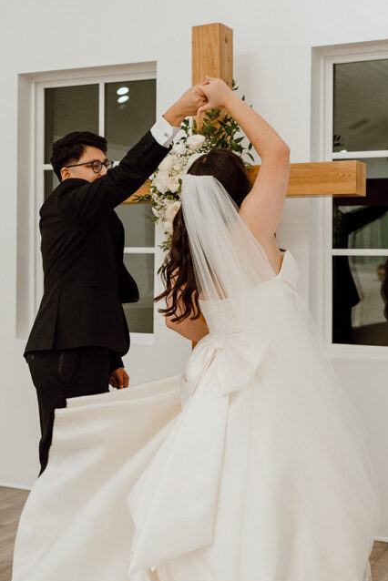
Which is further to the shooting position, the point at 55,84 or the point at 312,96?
the point at 55,84

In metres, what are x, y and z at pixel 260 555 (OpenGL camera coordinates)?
(0.19, -0.74, -2.37)

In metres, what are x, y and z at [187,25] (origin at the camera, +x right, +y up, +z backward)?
(-0.03, 1.27, -4.05)

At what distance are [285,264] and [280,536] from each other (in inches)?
32.4

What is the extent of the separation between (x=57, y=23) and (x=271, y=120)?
1328 millimetres

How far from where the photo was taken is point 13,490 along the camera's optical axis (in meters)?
4.51

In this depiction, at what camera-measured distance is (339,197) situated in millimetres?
3899

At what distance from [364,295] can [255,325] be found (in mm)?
1468

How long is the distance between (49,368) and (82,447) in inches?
23.1

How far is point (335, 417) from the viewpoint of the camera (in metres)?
2.59

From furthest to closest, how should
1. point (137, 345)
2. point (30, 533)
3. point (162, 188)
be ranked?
point (137, 345) > point (162, 188) > point (30, 533)

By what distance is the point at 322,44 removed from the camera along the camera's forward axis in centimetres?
376

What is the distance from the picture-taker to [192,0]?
158 inches

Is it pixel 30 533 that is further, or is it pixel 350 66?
pixel 350 66

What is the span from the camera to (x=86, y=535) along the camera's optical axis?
2457mm

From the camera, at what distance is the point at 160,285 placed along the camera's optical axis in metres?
4.28

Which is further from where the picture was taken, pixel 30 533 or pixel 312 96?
pixel 312 96

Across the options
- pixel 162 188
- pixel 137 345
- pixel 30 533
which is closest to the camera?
pixel 30 533

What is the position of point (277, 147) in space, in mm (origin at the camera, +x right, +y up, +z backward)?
(256, 440, -2592)

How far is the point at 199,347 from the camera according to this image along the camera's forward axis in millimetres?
2658

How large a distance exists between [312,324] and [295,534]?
659mm

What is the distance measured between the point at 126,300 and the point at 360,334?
117cm

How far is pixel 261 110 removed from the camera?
12.7ft
